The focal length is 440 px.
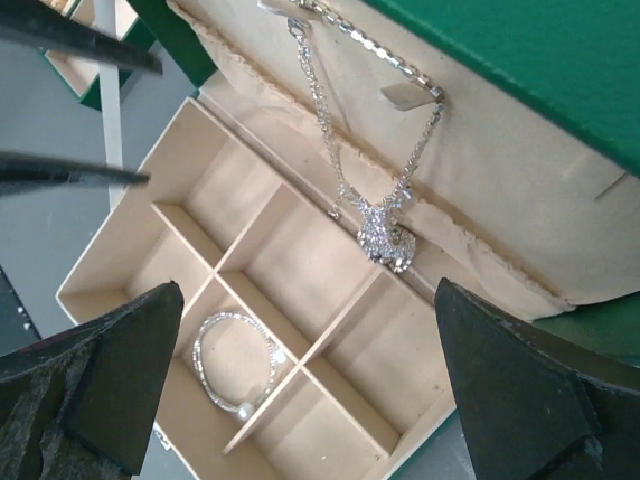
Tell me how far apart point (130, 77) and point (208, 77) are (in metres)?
0.135

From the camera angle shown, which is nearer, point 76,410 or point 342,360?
point 76,410

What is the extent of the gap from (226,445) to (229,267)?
0.371 feet

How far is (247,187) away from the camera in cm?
30.9

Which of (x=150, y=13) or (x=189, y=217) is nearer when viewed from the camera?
(x=150, y=13)

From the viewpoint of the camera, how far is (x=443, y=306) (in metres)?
0.144

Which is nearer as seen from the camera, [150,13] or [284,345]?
[150,13]

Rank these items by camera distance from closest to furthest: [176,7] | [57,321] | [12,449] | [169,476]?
[12,449]
[176,7]
[169,476]
[57,321]

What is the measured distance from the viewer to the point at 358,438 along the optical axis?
281 millimetres

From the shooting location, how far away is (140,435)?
116 mm

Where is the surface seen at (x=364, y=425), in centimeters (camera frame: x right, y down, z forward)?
(2.5, 10.5, 24.9)

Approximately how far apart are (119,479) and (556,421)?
0.097m

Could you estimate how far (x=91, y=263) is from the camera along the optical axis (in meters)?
0.299

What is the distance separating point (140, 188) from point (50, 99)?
0.619ft

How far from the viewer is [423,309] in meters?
0.267

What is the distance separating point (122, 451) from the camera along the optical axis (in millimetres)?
105

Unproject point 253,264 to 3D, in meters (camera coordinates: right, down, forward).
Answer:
(-0.046, 0.017, 0.305)

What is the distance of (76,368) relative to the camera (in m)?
0.084

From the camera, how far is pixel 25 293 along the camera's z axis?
39.2 cm

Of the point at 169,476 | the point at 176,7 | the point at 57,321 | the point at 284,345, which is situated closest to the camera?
the point at 176,7

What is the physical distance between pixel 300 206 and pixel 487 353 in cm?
20.2

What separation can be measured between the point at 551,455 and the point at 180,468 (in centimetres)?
31.8

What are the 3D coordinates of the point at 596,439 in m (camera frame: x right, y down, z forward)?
(0.042, 0.030, 0.067)
